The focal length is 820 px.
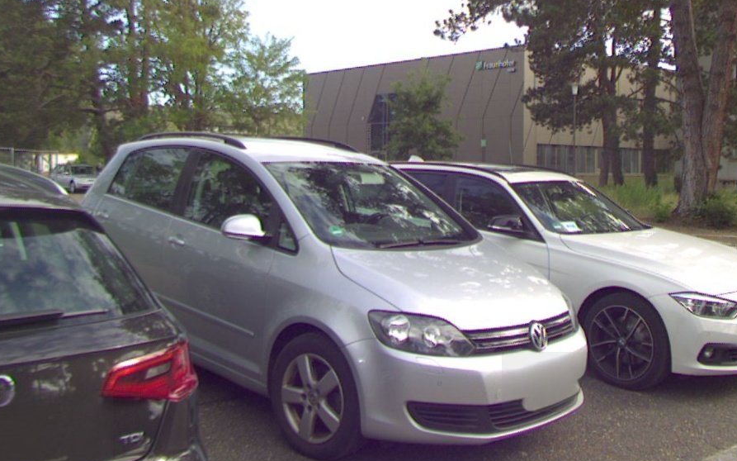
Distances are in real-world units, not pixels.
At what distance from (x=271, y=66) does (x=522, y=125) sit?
2161cm

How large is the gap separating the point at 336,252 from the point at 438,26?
641 inches

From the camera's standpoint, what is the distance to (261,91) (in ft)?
138

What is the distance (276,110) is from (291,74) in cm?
206

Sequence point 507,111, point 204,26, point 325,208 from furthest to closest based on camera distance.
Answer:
point 507,111 > point 204,26 > point 325,208

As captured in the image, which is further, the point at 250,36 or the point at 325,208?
the point at 250,36

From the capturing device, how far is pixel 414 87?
48.6m

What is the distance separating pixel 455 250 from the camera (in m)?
4.65

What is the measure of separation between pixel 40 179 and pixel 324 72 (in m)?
74.2

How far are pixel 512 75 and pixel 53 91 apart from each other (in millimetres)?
31046

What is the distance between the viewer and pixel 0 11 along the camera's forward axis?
154 ft

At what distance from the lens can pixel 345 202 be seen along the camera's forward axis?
6291 millimetres

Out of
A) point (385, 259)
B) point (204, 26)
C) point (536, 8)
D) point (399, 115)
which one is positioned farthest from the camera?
point (399, 115)

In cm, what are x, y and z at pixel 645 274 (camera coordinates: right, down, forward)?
(191, 29, 565)

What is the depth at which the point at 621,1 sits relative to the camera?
16011mm

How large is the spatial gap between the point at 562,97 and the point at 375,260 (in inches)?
1693

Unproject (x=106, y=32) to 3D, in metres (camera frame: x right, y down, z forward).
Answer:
(-14.72, -10.68, 45.45)

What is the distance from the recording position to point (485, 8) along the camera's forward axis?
18.7 metres

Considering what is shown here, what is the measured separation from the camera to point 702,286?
5.49 meters

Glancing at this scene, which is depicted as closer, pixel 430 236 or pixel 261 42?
pixel 430 236

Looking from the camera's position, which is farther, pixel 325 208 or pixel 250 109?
pixel 250 109

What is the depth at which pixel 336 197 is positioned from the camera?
20.7 ft

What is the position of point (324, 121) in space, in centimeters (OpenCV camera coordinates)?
(-411, -983, 7610)
